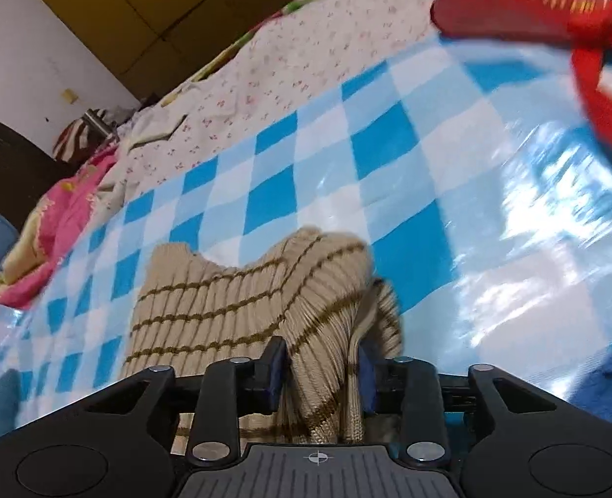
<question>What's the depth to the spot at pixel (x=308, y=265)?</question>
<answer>Approximately 165mm.</answer>
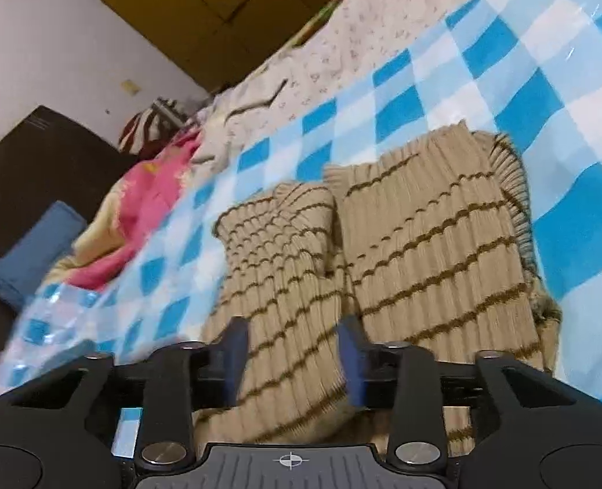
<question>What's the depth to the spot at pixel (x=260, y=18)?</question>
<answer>Approximately 2122mm.</answer>
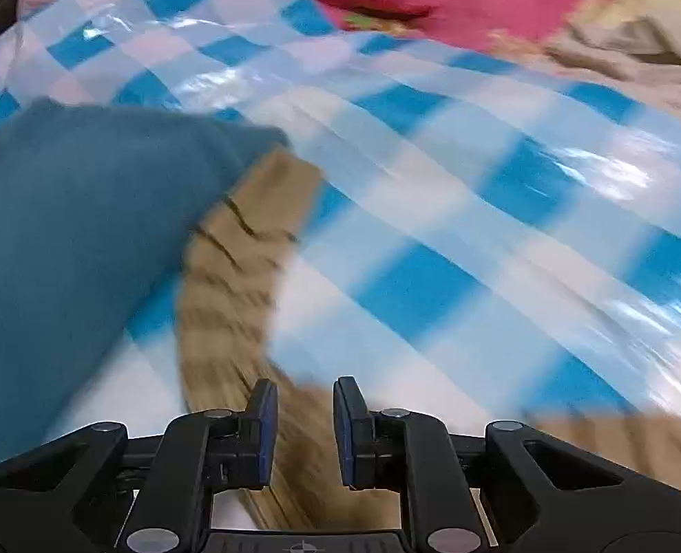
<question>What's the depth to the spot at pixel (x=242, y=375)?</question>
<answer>Approximately 232mm.</answer>
